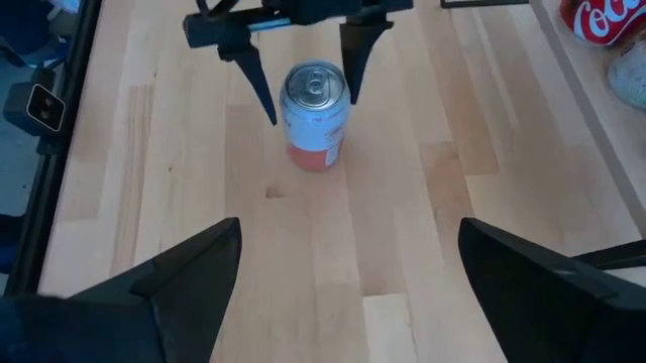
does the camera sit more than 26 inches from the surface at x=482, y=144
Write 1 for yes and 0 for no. 0
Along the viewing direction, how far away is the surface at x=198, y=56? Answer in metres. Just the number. 0.452
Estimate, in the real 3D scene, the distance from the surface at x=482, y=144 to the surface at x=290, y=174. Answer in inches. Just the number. 9.5
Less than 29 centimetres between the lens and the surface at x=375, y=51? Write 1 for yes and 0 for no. 0
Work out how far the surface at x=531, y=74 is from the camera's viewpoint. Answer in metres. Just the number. 0.453
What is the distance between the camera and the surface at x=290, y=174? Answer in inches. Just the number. 15.2
